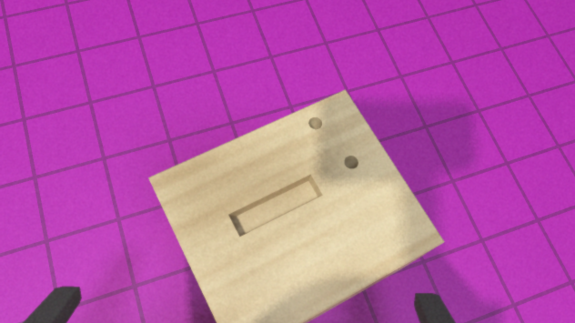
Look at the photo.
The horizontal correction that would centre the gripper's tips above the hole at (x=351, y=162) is 0.062 m.
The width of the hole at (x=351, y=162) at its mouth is 0.005 m.
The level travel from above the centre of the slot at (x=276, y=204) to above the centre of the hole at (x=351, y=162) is 0.031 m.
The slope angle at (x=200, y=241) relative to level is 0°.
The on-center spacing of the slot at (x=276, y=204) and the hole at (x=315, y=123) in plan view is 0.034 m.
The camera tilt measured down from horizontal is 67°.
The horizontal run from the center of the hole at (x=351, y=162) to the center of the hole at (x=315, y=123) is 0.020 m.
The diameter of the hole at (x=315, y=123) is 0.005 m.
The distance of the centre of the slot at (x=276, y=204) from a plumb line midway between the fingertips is 0.035 m.
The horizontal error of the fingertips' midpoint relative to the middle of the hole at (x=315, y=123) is 0.069 m.
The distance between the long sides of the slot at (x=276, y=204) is 0.009 m.
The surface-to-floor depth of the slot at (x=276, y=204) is 0.007 m.
